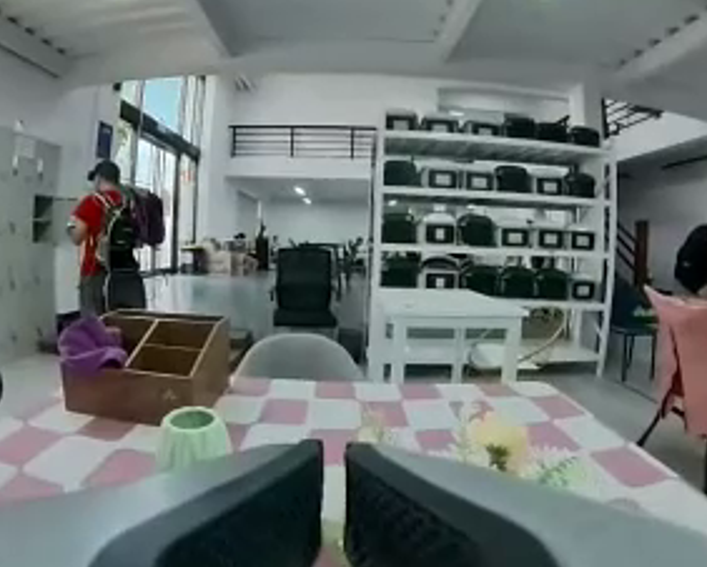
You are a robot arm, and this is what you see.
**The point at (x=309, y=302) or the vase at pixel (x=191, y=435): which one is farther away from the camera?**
The point at (x=309, y=302)

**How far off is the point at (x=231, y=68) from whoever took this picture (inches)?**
Around 119.6 inches

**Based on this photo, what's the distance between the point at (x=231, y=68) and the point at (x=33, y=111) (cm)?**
Around 203.3 centimetres

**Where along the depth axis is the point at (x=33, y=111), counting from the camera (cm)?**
Around 275.8 centimetres

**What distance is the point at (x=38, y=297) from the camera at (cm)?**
Around 266.3 centimetres

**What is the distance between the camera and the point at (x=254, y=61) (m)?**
Around 2.996 metres

